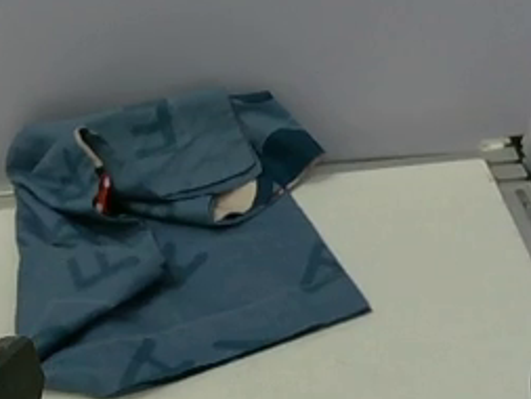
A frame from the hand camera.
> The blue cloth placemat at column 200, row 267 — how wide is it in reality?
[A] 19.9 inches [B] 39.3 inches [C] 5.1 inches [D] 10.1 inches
[D] 10.1 inches
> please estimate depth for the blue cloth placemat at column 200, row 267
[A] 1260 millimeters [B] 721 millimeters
[B] 721 millimeters
